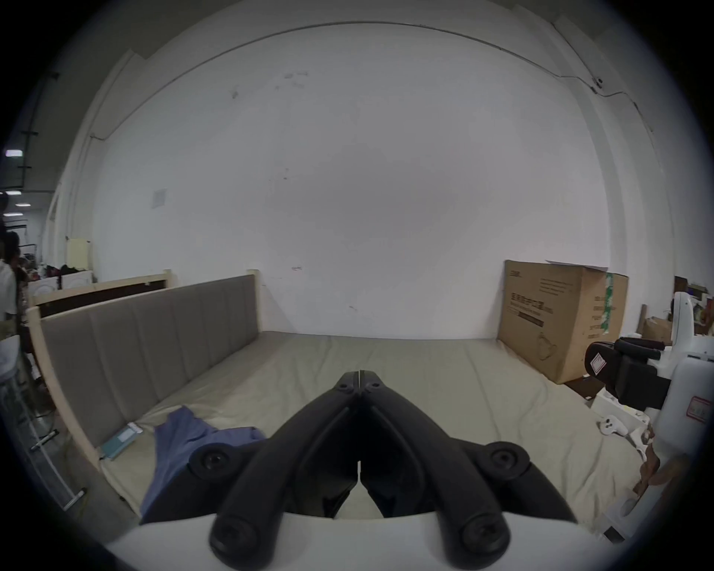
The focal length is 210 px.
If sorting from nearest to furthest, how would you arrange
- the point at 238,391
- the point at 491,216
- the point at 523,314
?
the point at 238,391 → the point at 523,314 → the point at 491,216

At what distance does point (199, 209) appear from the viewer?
1.167 metres

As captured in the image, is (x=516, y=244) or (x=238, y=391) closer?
(x=238, y=391)

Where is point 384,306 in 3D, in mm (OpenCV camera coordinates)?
(150, 109, 1167)

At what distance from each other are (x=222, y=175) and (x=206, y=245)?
0.496m

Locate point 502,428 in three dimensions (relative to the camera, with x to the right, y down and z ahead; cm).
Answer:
(42.0, 41.1, 42.2)

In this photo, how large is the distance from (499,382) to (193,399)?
112.0 cm

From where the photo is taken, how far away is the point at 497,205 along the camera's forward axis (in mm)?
1029

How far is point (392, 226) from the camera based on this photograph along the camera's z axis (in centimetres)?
110.6

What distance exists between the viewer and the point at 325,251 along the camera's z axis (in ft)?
3.779

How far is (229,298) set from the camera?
2.895ft

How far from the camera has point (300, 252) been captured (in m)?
1.162

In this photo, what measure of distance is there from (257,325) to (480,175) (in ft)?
5.250

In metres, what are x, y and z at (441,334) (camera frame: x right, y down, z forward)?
(0.494, 0.279, 1.160)

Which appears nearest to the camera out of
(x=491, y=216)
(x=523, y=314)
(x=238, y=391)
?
(x=238, y=391)

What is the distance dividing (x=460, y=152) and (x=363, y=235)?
790 millimetres

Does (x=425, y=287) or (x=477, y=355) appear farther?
(x=425, y=287)

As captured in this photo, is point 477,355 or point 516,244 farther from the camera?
point 516,244

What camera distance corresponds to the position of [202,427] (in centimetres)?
38.7

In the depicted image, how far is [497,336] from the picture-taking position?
1.137 metres

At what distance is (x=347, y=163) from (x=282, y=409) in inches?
47.35

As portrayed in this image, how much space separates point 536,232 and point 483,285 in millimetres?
548

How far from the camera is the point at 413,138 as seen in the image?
1014 millimetres
